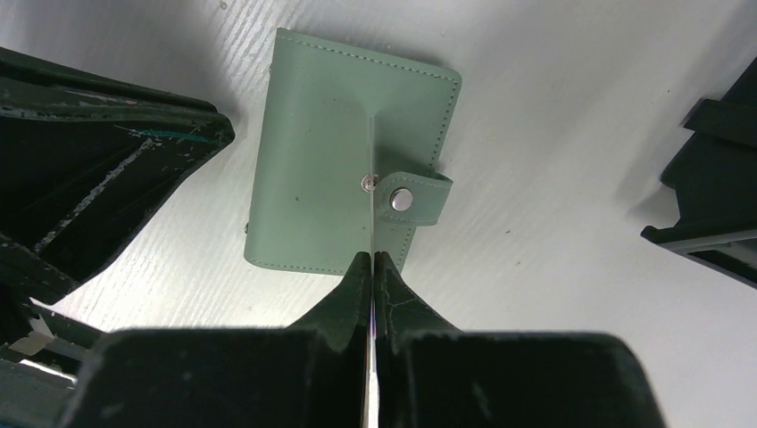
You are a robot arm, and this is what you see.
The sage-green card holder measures 7.6 cm across.
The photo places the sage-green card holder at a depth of 15.2 cm.
